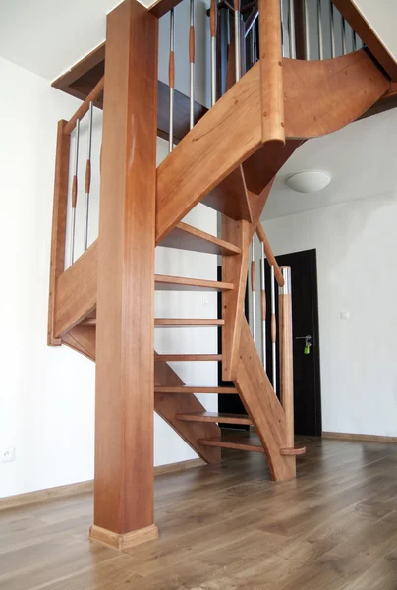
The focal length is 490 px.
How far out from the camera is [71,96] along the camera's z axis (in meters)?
3.34

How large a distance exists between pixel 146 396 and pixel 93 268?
757mm

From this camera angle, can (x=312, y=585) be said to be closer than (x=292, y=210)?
Yes

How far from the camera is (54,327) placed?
2.91m

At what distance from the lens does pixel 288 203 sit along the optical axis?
546 cm

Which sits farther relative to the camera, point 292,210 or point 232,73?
point 292,210

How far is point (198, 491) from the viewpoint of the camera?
2.95 m

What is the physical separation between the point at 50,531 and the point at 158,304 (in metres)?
1.83

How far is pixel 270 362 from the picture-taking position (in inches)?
231

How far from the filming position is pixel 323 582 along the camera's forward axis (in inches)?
65.4

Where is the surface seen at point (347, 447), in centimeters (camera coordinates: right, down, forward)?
(139, 143, 454)

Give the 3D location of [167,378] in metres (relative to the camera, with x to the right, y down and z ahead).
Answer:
(-0.23, 0.61, 3.55)

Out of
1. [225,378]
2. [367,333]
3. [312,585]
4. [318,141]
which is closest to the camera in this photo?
[312,585]

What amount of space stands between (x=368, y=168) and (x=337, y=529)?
3387mm

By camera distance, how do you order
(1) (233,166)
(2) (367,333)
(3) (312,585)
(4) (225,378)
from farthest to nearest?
(2) (367,333), (4) (225,378), (1) (233,166), (3) (312,585)

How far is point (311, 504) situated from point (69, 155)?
2.59 meters

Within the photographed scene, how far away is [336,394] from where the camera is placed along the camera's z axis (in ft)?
17.3

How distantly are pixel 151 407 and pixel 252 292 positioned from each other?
1.38 m

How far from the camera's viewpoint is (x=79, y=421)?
121 inches

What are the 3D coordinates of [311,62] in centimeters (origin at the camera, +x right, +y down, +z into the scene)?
(58, -121, 252)

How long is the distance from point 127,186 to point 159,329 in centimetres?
164

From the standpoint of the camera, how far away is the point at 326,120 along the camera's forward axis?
2607mm

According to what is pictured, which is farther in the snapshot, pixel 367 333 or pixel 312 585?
pixel 367 333
